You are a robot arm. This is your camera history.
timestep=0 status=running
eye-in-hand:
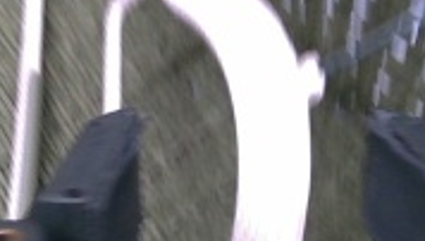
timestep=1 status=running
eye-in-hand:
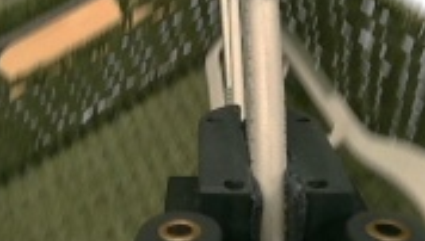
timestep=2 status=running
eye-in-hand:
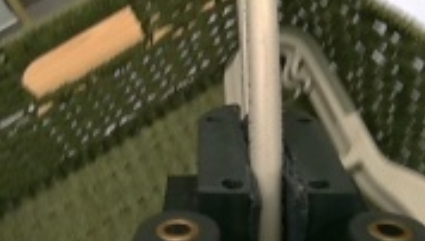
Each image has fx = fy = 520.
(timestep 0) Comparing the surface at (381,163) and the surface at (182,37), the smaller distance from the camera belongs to the surface at (381,163).
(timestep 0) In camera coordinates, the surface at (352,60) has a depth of 17.4 cm.
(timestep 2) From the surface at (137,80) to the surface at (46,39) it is 7.7 cm.
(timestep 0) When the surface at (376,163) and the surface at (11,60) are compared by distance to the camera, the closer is the surface at (376,163).
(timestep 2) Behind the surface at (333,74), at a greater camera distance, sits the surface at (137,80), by 6.3 cm.
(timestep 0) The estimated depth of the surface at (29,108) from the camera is 22.6 cm.
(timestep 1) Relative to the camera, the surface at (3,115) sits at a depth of 32.4 cm.
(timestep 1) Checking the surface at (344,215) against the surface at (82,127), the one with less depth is the surface at (344,215).
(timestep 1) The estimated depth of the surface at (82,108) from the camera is 35.8 cm.
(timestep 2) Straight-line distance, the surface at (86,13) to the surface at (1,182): 13.6 cm.
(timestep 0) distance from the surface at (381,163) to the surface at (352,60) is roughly 8.7 cm
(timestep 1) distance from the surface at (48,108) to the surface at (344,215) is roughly 29.1 cm
